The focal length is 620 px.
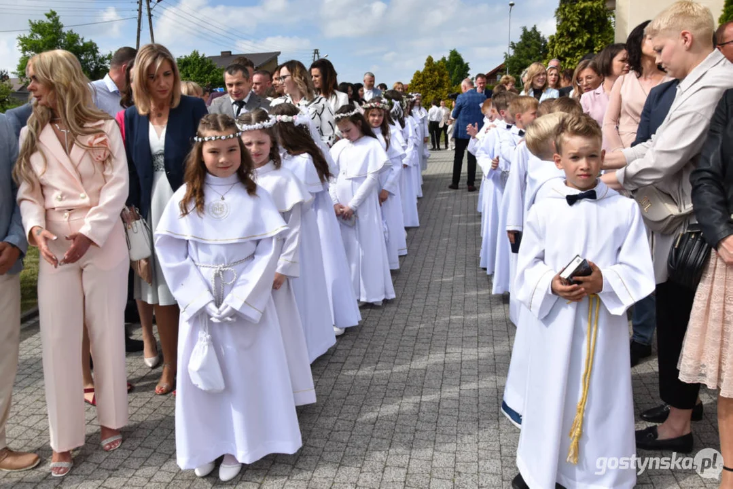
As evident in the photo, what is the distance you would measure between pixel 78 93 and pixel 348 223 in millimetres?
3217

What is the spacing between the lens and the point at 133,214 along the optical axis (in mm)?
4371

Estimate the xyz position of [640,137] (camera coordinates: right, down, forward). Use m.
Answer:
(1.80, -0.70, 4.08)

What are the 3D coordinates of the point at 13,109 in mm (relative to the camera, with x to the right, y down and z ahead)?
(-2444, -935, 4293)

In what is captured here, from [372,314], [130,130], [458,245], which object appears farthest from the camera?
[458,245]

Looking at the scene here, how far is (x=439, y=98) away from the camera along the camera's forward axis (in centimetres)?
3431

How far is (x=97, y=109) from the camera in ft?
12.7

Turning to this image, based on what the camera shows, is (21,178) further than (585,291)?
Yes

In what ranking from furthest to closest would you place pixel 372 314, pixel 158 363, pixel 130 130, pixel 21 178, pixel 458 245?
pixel 458 245, pixel 372 314, pixel 158 363, pixel 130 130, pixel 21 178

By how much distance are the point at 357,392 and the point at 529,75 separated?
7015 millimetres

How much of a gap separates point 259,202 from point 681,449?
2.80 m

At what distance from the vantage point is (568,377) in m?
3.03

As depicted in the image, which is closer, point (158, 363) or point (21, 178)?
point (21, 178)

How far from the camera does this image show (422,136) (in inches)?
661

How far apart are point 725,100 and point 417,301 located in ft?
13.4

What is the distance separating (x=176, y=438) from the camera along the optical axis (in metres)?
3.45

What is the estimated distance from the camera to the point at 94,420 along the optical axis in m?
4.36

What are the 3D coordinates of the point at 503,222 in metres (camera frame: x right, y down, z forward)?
(1.44, -0.23, 6.48)

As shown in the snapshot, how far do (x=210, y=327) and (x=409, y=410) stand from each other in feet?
5.03

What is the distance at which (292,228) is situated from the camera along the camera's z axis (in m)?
4.26

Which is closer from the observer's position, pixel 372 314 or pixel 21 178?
pixel 21 178

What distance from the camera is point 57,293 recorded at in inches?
143

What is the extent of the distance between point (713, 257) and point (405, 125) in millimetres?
9642
